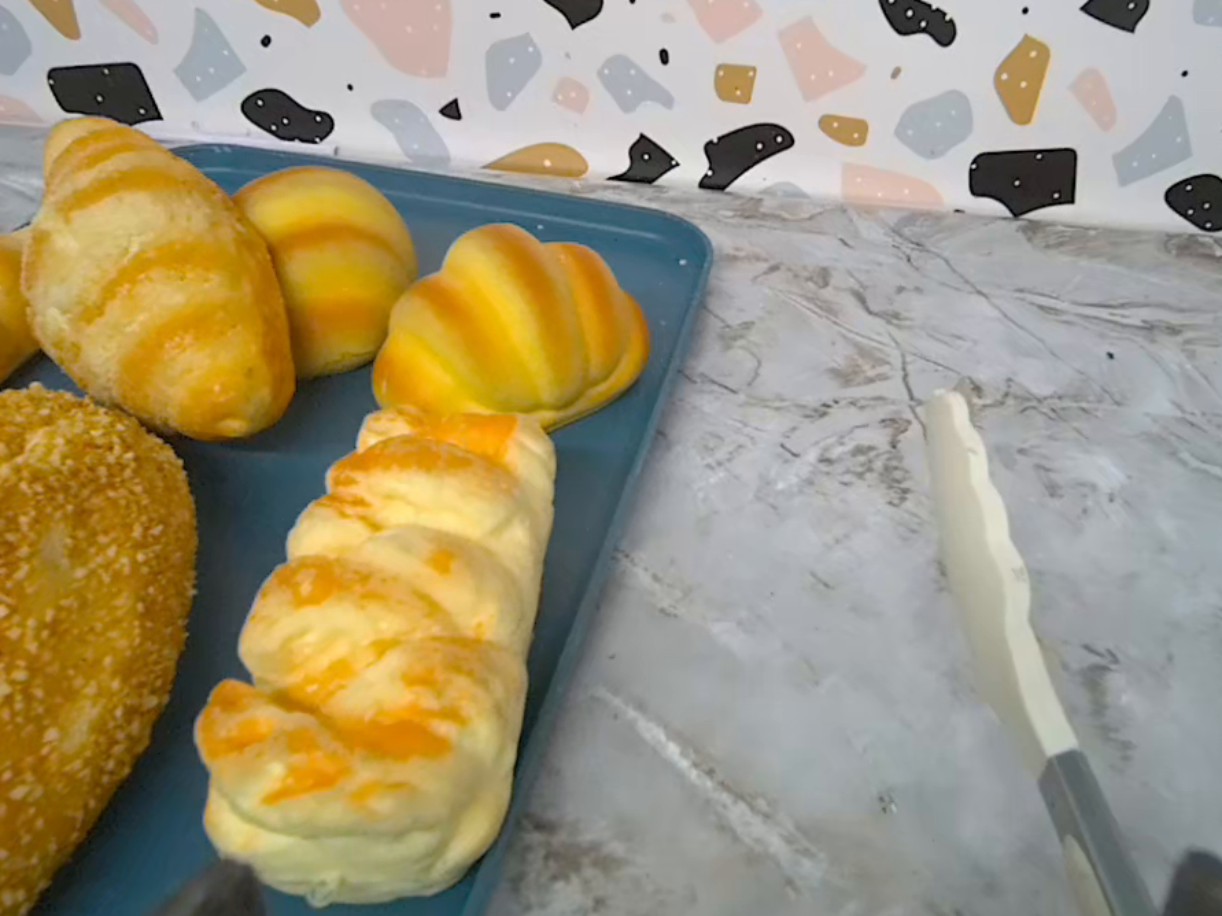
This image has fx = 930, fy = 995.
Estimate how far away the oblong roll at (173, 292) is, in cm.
25.2
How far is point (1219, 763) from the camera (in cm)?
23.0
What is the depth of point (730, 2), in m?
0.457
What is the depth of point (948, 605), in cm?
26.4
